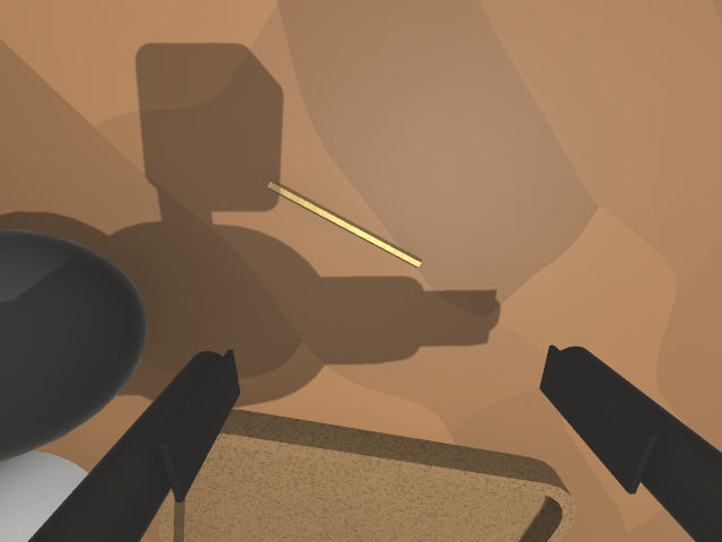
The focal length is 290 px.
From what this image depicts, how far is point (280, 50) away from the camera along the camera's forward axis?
91 mm

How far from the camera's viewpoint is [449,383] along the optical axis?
13.7cm

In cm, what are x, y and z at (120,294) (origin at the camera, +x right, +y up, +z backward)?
(-7.6, -0.7, -9.1)

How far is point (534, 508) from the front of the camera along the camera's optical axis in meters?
0.165

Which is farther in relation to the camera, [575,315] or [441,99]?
[575,315]

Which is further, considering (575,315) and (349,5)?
(575,315)

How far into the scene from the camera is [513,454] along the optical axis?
154 millimetres

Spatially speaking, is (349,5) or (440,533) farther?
(440,533)

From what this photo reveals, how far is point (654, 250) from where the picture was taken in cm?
11.6

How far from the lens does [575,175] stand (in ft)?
0.346

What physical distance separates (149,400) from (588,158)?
0.212 meters

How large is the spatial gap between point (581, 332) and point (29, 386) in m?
0.188

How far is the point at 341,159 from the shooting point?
0.102 m

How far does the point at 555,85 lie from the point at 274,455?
0.647 ft

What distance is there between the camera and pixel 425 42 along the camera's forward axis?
0.091 meters

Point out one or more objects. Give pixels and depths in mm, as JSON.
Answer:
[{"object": "ball", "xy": [61, 337], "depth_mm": 73}]

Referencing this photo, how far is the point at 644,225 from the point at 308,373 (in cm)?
15.2

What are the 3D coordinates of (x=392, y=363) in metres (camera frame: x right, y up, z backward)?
(0.014, -0.042, -0.133)
